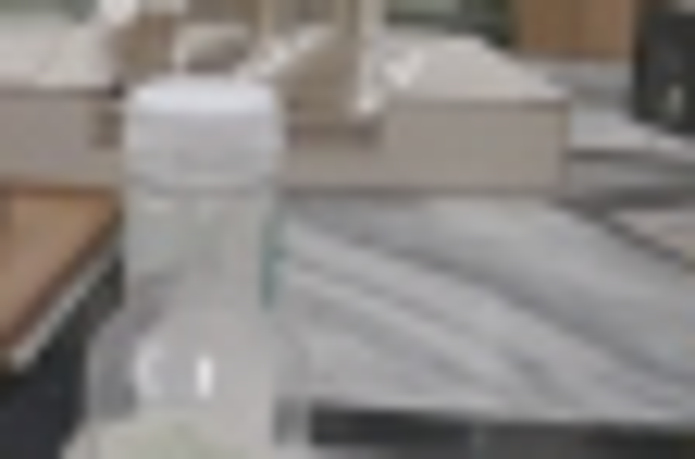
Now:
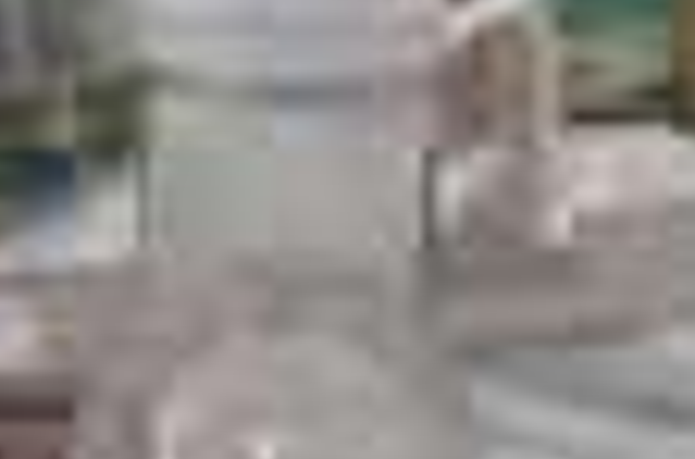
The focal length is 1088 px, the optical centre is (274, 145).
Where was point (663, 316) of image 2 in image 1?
[448, 192]
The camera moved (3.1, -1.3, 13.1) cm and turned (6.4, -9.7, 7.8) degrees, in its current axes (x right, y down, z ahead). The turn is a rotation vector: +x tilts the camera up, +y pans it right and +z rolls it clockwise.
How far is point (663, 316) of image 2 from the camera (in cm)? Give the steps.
Same point in image 1: (448, 192)
Lens distortion: too large to triangulate
Estimated depth ≈ 72.2 cm
